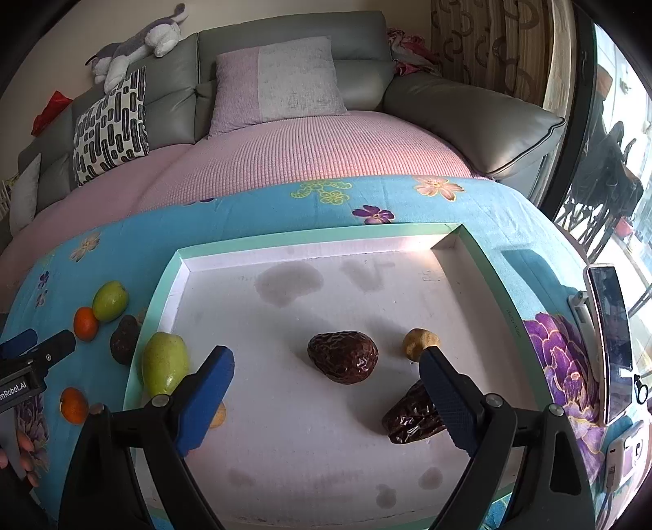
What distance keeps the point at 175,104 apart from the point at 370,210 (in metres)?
0.936

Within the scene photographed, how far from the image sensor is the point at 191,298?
215 mm

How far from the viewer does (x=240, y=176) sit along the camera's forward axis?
395 mm

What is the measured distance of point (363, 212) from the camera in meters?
0.287

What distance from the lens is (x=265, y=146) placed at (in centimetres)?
44.5

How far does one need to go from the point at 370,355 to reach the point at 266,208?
9.10 inches

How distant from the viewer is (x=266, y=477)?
0.118m

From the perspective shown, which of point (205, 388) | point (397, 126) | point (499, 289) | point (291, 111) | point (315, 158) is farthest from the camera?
point (291, 111)

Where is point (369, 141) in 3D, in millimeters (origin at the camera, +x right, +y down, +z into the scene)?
(88, -274, 434)

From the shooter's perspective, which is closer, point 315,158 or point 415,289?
point 415,289

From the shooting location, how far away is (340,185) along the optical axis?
0.332 meters

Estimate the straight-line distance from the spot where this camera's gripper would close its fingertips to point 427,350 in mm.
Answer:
53

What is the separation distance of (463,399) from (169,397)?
0.329 feet

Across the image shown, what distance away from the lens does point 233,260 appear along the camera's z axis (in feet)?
0.770

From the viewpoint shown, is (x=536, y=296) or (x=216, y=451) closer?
(x=216, y=451)

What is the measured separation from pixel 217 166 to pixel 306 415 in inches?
17.77

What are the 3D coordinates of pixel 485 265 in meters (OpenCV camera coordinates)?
(0.145, -0.014, 0.191)

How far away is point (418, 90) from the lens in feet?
1.910

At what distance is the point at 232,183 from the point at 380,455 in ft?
1.405

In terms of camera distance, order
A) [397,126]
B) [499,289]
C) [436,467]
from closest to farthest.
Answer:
[436,467]
[499,289]
[397,126]

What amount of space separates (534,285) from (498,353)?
106mm

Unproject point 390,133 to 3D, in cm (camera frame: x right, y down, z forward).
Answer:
(14.5, -32.3, 46.7)

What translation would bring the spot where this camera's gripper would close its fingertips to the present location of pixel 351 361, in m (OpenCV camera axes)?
(0.015, 0.012, 0.012)

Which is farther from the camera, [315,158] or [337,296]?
[315,158]

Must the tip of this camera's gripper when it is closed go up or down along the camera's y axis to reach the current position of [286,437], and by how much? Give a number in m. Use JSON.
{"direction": "down", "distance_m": 0.065}

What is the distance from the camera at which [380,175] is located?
1.147ft

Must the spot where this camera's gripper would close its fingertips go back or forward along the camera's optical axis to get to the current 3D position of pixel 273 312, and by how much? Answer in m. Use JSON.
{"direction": "forward", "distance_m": 0.072}
